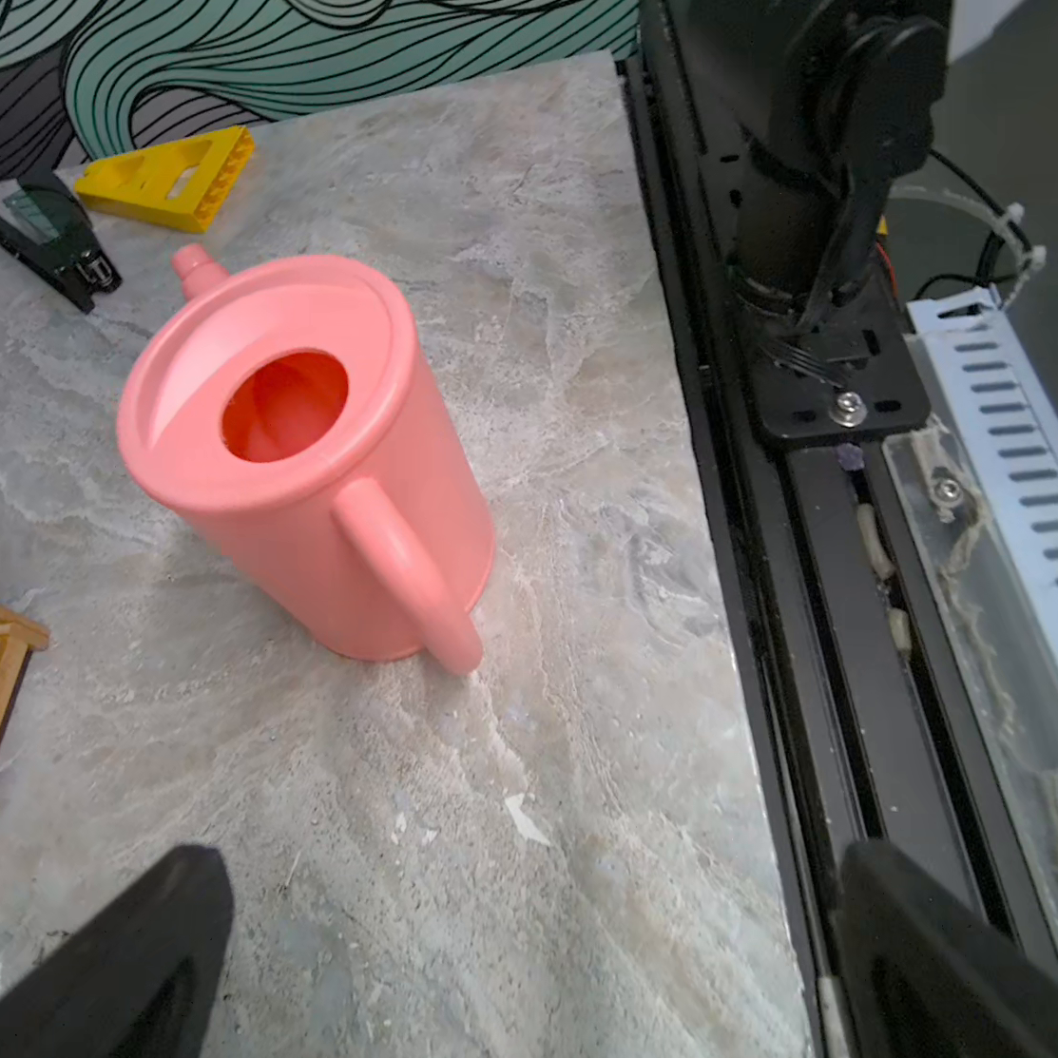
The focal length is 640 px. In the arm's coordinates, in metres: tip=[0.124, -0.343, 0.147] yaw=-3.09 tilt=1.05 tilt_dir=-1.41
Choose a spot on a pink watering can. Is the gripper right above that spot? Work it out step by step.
Pink watering can: pixel (284, 424)
Going straight down, the gripper lands at: (610, 915)
Offset right in the image ≈ -0.088 m
Offset up in the image ≈ 0.126 m
Image right, in the arm's axes = (cos(yaw), sin(yaw)) = (cos(-3.09), sin(-3.09)) = (-0.999, -0.052)
Image up, in the arm's axes = (-sin(yaw), cos(yaw)) = (0.052, -0.999)
Move = offset right × image right + offset up × image up = -0.088 × (-0.999, -0.052) + 0.126 × (0.052, -0.999) = (0.094, -0.121) m
New position = tip + move = (0.124, -0.343) + (0.094, -0.121) = (0.218, -0.464) m
Distance to move = √(0.094² + (-0.121)²) = 0.153 m
Lined up (within 0.02 m)? 0.153 ≥ 0.02, so no
